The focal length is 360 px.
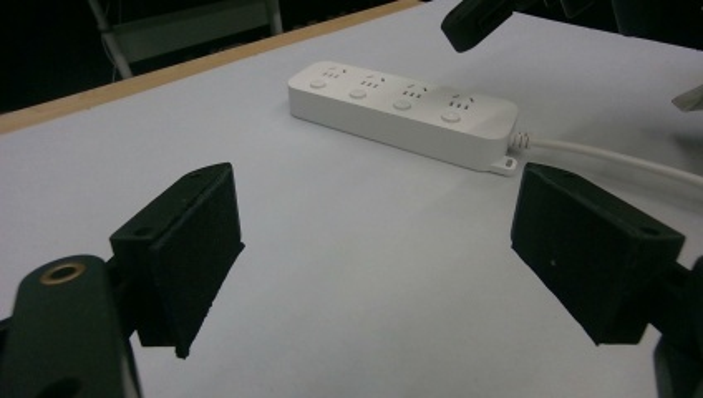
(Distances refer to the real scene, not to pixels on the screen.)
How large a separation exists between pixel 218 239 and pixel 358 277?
140mm

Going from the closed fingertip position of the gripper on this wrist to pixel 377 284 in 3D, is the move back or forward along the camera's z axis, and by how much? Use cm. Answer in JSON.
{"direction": "forward", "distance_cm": 10.3}

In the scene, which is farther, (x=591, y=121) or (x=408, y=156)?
(x=591, y=121)

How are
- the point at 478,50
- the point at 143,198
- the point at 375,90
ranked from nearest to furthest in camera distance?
the point at 143,198, the point at 375,90, the point at 478,50

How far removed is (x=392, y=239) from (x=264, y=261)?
84 millimetres

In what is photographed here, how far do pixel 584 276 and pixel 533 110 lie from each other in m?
0.323

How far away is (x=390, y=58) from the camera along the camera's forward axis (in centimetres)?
46.3

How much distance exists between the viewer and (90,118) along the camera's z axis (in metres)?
0.371

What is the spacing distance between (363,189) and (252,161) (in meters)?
0.102

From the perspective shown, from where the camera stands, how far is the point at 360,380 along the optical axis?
0.175 metres

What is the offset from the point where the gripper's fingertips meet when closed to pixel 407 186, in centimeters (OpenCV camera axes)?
(3.3, -1.2, 16.8)

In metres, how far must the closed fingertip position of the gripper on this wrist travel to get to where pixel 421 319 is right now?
0.111

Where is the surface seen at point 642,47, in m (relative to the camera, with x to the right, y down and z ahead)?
(0.384, -0.201, 0.472)

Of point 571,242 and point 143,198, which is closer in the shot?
point 571,242

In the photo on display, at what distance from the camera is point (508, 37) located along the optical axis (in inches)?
20.18

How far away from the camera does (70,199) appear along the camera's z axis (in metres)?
0.278

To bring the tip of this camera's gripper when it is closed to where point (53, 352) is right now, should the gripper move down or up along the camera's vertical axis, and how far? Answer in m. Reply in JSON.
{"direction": "down", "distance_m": 0.019}

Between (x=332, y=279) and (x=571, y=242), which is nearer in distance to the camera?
(x=571, y=242)

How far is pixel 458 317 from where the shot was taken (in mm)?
198

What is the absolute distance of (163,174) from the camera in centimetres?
29.8

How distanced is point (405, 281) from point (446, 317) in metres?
0.032

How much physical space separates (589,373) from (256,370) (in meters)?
0.164

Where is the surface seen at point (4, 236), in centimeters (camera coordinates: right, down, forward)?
(-24.5, 2.6, 25.2)

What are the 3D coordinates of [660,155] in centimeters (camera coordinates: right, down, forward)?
(26.0, -3.7, 30.0)

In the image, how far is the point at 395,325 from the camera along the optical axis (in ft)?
0.640

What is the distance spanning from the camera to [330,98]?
322 mm

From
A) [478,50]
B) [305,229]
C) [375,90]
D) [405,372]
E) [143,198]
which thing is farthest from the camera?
[478,50]
